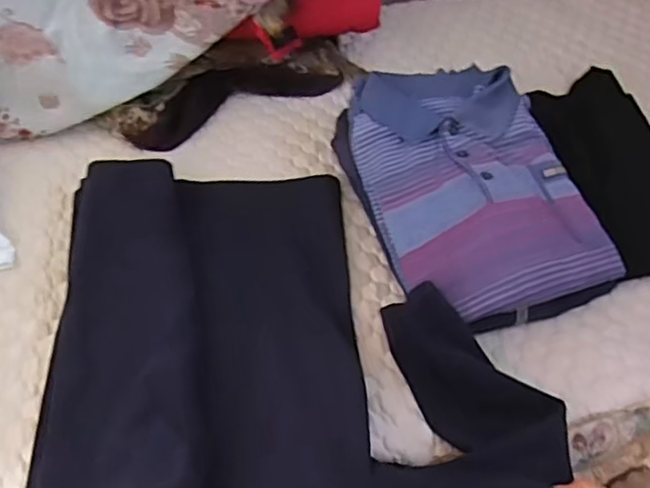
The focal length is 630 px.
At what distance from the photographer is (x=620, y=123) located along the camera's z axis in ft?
2.835

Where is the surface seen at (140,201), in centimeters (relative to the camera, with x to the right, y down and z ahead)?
(-20.6, -4.8, 70.5)

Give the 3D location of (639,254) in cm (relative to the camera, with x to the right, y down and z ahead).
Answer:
(38.1, 1.2, 76.1)

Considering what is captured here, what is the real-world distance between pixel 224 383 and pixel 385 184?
28.0 cm

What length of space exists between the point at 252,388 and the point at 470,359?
211mm

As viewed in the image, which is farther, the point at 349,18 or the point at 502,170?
the point at 349,18

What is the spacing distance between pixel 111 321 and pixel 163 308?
2.05 inches

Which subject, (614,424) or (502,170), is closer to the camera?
(614,424)

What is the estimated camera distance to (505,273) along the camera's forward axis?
658 mm

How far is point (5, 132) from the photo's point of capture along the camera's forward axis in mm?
773

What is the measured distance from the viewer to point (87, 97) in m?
0.768

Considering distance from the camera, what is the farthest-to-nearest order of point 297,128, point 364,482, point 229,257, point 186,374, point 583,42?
point 583,42
point 297,128
point 229,257
point 186,374
point 364,482

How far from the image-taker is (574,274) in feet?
2.146

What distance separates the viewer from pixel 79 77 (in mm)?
753

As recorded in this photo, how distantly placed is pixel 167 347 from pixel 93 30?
382 millimetres

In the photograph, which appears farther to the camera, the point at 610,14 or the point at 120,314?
the point at 610,14

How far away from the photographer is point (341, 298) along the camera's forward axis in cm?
67.5

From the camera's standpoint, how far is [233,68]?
0.834 metres

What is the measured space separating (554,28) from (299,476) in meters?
0.838

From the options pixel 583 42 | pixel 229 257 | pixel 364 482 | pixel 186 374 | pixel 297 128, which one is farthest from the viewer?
pixel 583 42

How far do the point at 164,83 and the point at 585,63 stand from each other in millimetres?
630

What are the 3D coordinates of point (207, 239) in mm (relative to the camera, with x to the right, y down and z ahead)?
(-130, -5, 698)

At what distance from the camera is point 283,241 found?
69.9 cm
